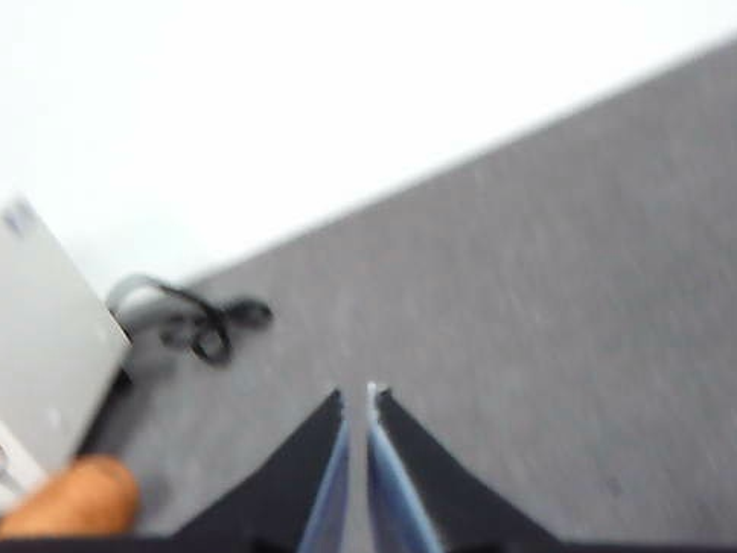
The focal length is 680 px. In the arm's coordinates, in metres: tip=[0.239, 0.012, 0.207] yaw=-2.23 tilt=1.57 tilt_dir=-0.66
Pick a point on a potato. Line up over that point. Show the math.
Potato: at (72, 500)
Where the gripper would land: below the picture
Gap right in the picture ≈ -0.255 m
Gap up in the picture ≈ 0.241 m
Picture right, in the arm's axes = (cos(yaw), sin(yaw)) = (cos(-2.23), sin(-2.23)) = (-0.612, -0.790)
Picture up, in the arm's axes = (-sin(yaw), cos(yaw)) = (0.790, -0.612)
Move = gap right · picture right + gap up · picture up = -0.255 · (-0.612, -0.790) + 0.241 · (0.790, -0.612) = (0.346, 0.054) m
Target = tip + move = (0.239, 0.012) + (0.346, 0.054) = (0.585, 0.066) m
Distance to move = √(0.346² + 0.054²) = 0.350 m
Lined up to begin with (within 0.02 m)? 0.350 ≥ 0.02, so no
